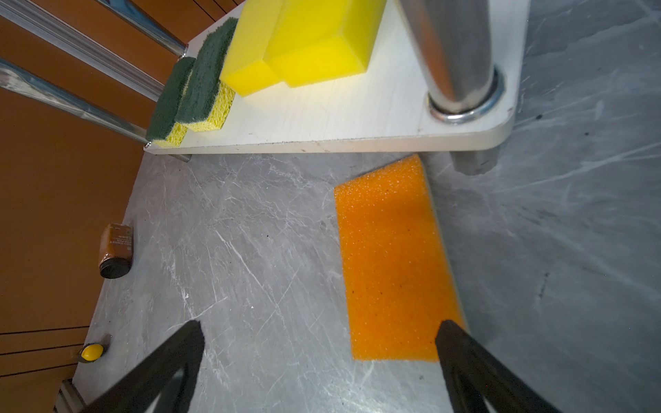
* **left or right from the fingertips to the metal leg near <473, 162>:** right
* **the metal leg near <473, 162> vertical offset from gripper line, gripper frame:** 44 millimetres up
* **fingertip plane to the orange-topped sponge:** 51 millimetres
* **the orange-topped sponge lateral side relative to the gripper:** right
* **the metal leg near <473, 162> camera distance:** 140 millimetres
